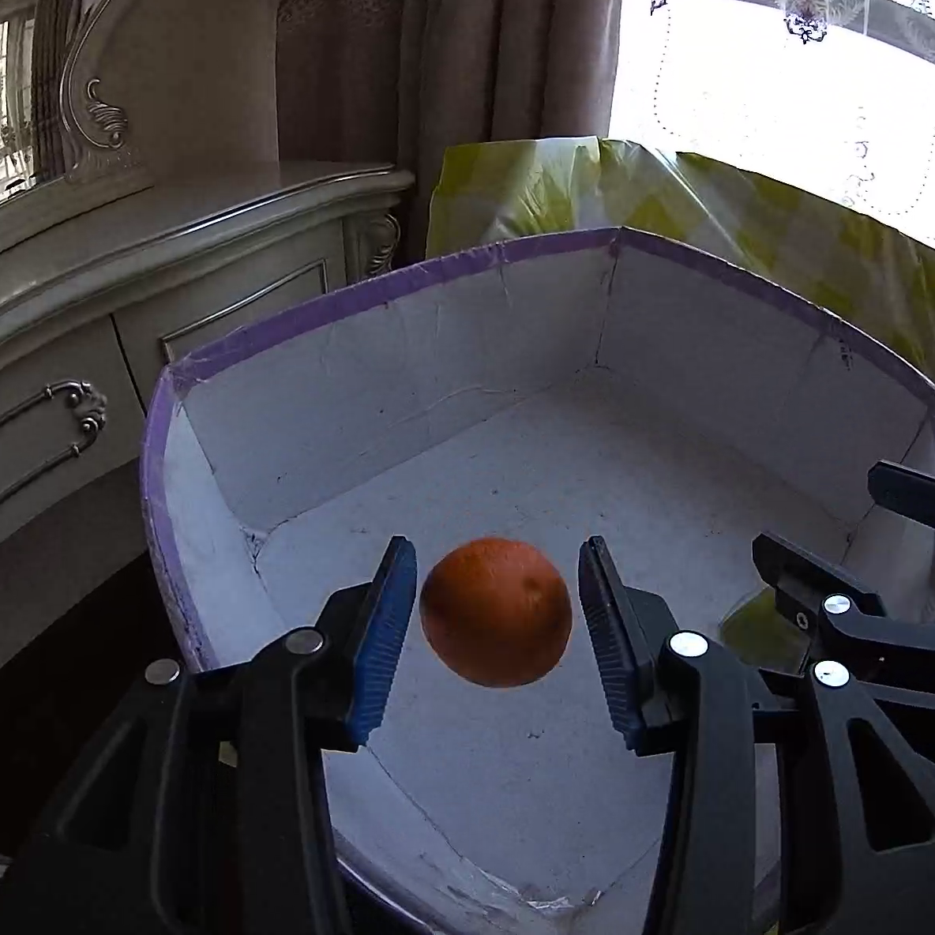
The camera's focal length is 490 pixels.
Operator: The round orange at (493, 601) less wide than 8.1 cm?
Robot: yes
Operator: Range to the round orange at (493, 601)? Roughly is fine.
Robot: about 9 cm
